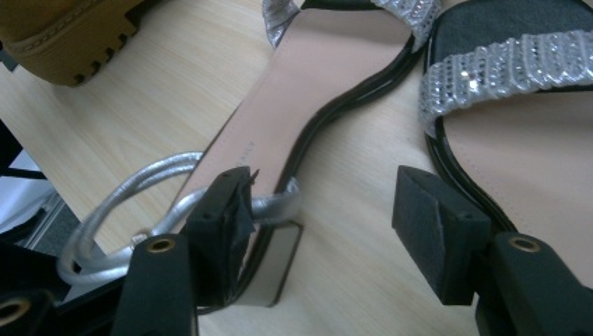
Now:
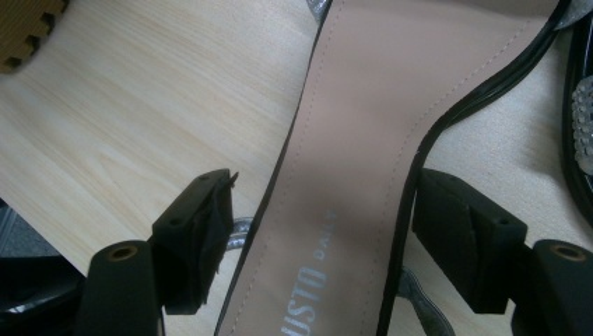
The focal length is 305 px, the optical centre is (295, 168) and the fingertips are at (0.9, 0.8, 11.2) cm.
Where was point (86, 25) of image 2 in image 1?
[132, 57]
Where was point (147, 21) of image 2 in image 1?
[172, 54]
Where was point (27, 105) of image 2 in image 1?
[79, 107]
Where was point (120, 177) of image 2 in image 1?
[130, 153]
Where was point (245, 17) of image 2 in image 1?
[234, 51]
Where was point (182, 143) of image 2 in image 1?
[178, 130]
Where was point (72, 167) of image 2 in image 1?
[98, 148]
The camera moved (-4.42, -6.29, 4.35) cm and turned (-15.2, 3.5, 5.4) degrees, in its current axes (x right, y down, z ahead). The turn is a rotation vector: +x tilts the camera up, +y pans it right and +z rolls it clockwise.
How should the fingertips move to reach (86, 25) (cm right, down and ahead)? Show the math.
Match in image 1: (132, 57)
Lens distortion: small
Without the rotation = (132, 57) rotated by (15.2, -3.5, -5.4) degrees = (65, -33)
Shift in y = -33 - 25 = -58 px
Pixels from centre = -33 - 168 = -201 px
Depth = (focal length · move down - pixels from centre · move ahead) / shift = (305 · (-6.29) - (-201) · 4.35) / (-58) = (-1918.45 - (-874.35)) / (-58) = -1044.1 / (-58) = 18.0 cm
Right of the camera ≈ -12.5 cm
Down from the camera ≈ -8.6 cm
From the fingertips = (right, down, depth) - fingertips = (-12.5, -8.6, 18.0) - (0.9, 0.8, 11.2) = (-13.4, -9.4, 6.8) cm
Between the fingers? no
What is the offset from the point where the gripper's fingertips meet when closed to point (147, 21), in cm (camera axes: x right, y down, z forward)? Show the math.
Match in image 1: (172, 54)
Lens distortion: small
Without the rotation = (172, 54) rotated by (15.2, -3.5, -5.4) degrees = (113, -40)
Shift in y = -40 - 21 = -61 px
Pixels from centre = -40 - 168 = -208 px
Depth = (focal length · move down - pixels from centre · move ahead) / shift = (305 · (-6.29) - (-208) · 4.35) / (-61) = (-1918.45 - (-904.8)) / (-61) = -1013.65 / (-61) = 16.6 cm
Right of the camera ≈ -8.2 cm
Down from the camera ≈ -8.2 cm
From the fingertips = (right, down, depth) - fingertips = (-8.2, -8.2, 16.6) - (0.9, 0.8, 11.2) = (-9.1, -9.0, 5.4) cm
Between the fingers? no
